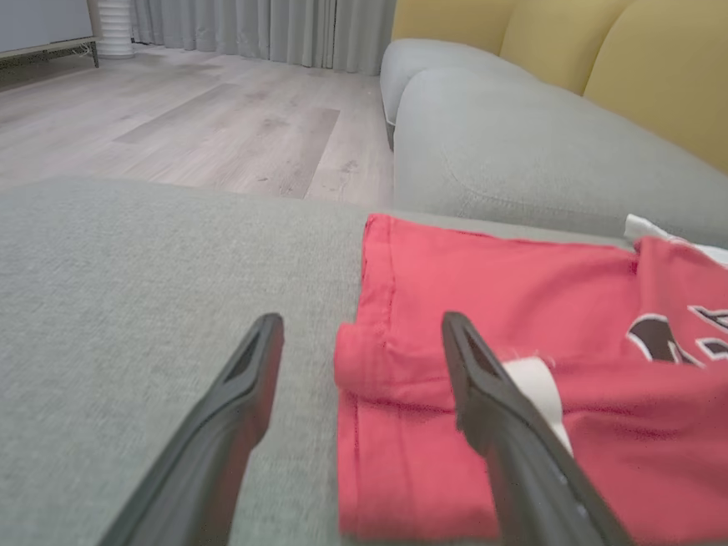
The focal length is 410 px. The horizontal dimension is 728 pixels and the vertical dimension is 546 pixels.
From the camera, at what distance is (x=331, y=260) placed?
255mm

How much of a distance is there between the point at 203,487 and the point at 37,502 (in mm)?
104

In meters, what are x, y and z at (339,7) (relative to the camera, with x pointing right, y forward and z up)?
(-0.178, 3.019, 1.928)

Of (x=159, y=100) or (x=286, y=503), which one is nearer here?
(x=286, y=503)

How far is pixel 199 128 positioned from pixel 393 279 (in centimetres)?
164.5

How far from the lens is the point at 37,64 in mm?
2246

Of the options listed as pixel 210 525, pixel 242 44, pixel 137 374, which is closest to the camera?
pixel 210 525

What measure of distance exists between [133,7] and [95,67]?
1.099 m

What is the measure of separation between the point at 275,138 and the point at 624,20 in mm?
1228

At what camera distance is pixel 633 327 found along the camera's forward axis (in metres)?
0.208

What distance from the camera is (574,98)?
3.771 ft

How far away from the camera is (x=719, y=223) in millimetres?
531

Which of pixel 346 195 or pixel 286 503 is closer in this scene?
pixel 286 503

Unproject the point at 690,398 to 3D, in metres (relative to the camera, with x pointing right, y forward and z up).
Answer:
(0.116, 0.141, -0.045)

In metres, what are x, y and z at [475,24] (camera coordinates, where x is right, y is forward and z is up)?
(0.628, 2.347, 1.399)

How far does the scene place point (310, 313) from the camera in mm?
206

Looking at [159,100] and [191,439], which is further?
[159,100]

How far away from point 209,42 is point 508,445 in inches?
149.55

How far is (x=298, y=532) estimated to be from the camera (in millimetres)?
121

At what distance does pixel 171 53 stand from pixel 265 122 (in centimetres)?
173.5

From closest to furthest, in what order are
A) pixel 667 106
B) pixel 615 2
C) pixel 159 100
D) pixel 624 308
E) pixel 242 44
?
pixel 624 308
pixel 667 106
pixel 615 2
pixel 159 100
pixel 242 44

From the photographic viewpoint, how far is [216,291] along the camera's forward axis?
8.47 inches

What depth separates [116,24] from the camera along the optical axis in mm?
2504
